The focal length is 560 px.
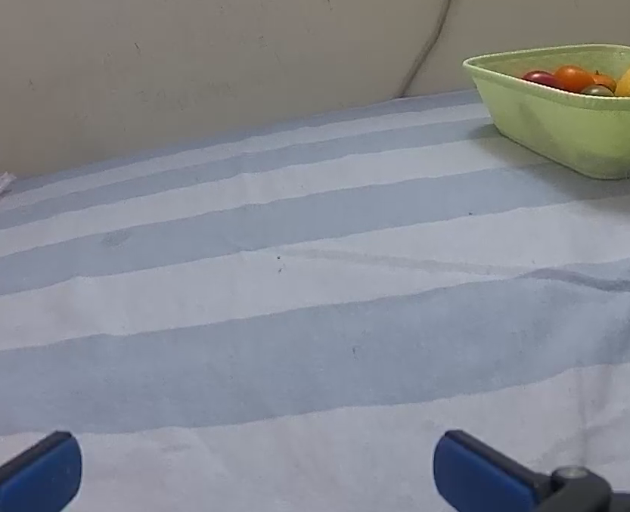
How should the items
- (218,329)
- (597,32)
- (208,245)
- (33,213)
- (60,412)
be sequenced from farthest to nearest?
(597,32) > (33,213) > (208,245) > (218,329) > (60,412)

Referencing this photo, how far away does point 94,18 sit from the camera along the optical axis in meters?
0.516

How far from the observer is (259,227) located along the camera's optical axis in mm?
329

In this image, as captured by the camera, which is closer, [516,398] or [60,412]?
[516,398]

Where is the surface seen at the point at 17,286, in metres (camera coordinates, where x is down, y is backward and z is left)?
(0.017, -0.325, 0.189)

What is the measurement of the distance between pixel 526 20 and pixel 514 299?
443mm

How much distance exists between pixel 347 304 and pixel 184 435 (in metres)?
0.091

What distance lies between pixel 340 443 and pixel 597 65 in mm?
408

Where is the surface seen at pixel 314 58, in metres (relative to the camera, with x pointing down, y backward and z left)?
(-0.203, -0.558, -0.002)

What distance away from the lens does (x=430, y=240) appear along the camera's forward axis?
0.925ft

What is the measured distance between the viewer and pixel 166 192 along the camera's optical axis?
1.355 ft

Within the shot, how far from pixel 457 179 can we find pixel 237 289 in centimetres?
15.5

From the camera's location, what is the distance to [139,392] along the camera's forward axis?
0.218 metres

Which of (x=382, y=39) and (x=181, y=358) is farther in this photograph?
(x=382, y=39)

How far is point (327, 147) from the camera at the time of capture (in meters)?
0.433

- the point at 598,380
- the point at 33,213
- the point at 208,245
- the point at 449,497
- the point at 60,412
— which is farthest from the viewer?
the point at 33,213

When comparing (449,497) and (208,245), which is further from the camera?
(208,245)

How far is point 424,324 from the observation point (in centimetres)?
22.6

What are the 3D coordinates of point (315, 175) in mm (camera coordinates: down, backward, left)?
(-55, -385, -1)

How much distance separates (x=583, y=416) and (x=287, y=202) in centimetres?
22.9

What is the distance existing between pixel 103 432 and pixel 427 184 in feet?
0.765

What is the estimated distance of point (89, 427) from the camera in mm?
204

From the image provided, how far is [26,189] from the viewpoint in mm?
525
